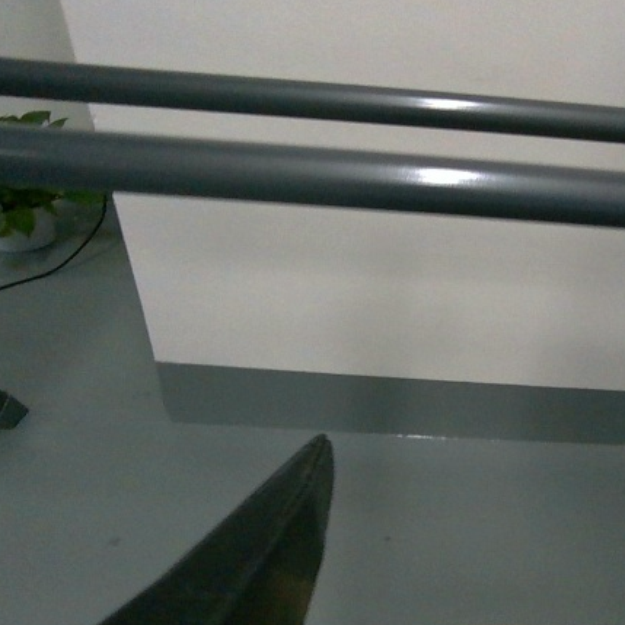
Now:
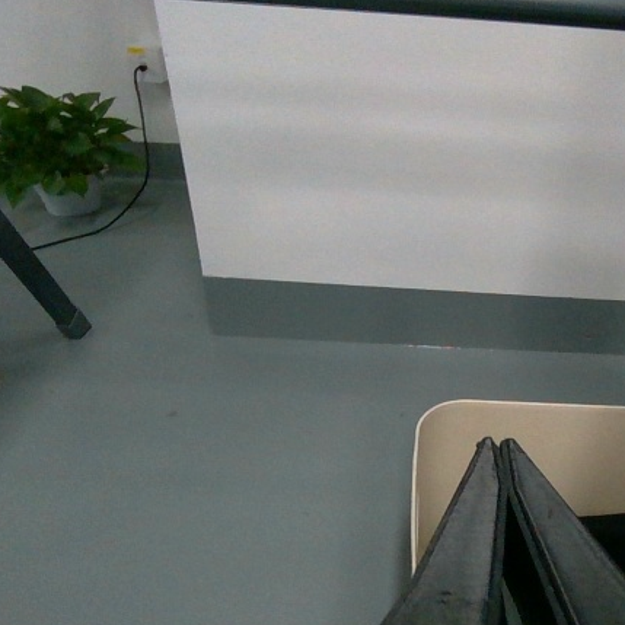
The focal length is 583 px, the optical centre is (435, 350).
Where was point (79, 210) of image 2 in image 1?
[29, 245]
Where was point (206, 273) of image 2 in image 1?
[157, 357]
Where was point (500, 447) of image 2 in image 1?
on the gripper
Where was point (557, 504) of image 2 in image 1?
on the gripper
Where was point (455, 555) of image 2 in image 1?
on the gripper
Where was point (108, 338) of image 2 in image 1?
[45, 427]
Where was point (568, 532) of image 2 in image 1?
on the gripper
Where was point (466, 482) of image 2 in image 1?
on the gripper
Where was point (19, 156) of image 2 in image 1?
out of view
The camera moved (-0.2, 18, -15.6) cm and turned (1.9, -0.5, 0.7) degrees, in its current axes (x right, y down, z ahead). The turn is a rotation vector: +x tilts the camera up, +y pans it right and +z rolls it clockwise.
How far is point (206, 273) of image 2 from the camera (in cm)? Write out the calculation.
In image 1: (157, 357)
Lens distortion: small
Corrected for the turn = (157, 357) rotated by (-1.9, 0.5, -0.7) degrees = (163, 380)
Disparity in y = 380 - 273 = 107 px
Pixels from centre = 380 - 350 = 30 px
Depth = (focal length * move down - pixels from centre * move ahead) / disparity = (583 * 18 - 30 * (-15.6)) / 107 = (10494 - (-468)) / 107 = 10962 / 107 = 102.4 cm
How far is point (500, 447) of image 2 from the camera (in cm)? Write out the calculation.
In image 1: it moves with the camera, so can't triangulate
Depth by eye ~ 9.3 cm
